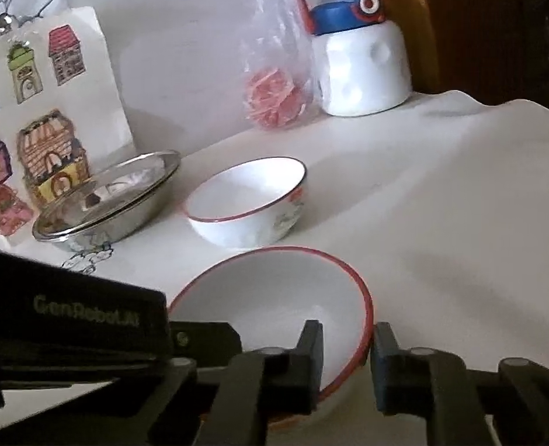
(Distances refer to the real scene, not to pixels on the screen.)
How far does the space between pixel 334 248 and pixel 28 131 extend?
38.0 cm

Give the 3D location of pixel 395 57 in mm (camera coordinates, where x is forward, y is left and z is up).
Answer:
(439, -129, 183)

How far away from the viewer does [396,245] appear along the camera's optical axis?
24.7 centimetres

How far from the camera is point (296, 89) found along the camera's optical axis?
1.537 ft

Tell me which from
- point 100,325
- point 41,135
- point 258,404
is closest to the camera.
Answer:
point 258,404

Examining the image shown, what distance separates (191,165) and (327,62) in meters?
0.190

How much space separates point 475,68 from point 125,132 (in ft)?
1.506

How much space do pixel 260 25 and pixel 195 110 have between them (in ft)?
0.456

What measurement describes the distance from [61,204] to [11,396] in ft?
0.818

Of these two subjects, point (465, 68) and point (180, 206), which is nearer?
point (180, 206)

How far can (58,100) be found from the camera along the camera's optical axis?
1.432 feet

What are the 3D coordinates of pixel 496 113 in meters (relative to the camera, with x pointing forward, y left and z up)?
(0.365, -0.209, 0.107)

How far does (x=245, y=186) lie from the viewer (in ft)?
1.084

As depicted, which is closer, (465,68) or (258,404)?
(258,404)

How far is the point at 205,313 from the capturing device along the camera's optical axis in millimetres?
194

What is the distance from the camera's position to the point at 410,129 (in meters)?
0.395

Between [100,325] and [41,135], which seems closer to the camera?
[100,325]

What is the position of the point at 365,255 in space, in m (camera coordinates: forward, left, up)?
(0.247, -0.053, -0.019)

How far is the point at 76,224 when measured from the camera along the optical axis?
0.409m

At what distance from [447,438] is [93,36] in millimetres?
501

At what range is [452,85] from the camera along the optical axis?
0.509 meters

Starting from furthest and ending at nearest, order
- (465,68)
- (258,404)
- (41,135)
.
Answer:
(465,68)
(41,135)
(258,404)

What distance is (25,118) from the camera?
1.388ft
